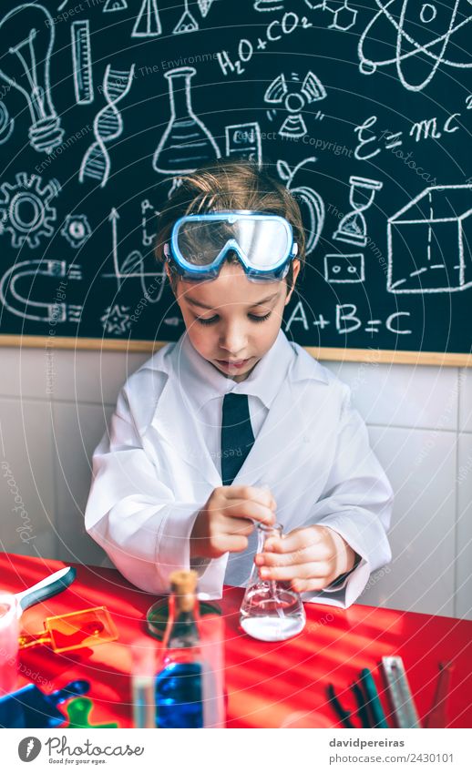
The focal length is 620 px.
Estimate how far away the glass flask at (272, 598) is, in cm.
64.0
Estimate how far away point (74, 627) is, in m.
0.63
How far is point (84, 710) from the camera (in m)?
0.53
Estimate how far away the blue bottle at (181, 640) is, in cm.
52.0
